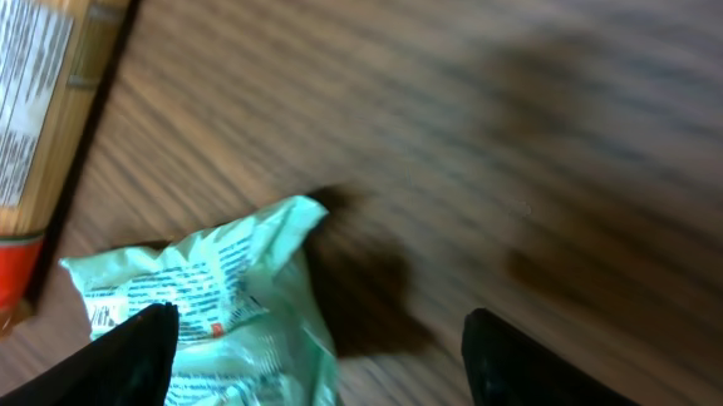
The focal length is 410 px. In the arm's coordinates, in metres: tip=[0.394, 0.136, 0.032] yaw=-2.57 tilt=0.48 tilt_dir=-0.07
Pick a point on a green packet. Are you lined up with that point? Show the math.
Green packet: at (255, 351)
Where the gripper would land: (365, 273)
Offset right in the picture ~ -0.020 m
Offset up in the picture ~ -0.013 m
Picture right, in the arm's axes = (cos(yaw), sin(yaw)) = (cos(-2.57), sin(-2.57)) = (-0.841, -0.541)
Picture up, in the arm's axes = (-sin(yaw), cos(yaw)) = (0.541, -0.841)
Move = offset right * picture right + offset up * picture up = -0.020 * (-0.841, -0.541) + (-0.013) * (0.541, -0.841) = (0.010, 0.022) m
Goal = tip + move = (0.394, 0.136) + (0.010, 0.022) = (0.404, 0.158) m
Distance to move = sqrt(0.010**2 + 0.022**2) = 0.024 m
Lined up (within 0.02 m)? 0.024 >= 0.02, so no
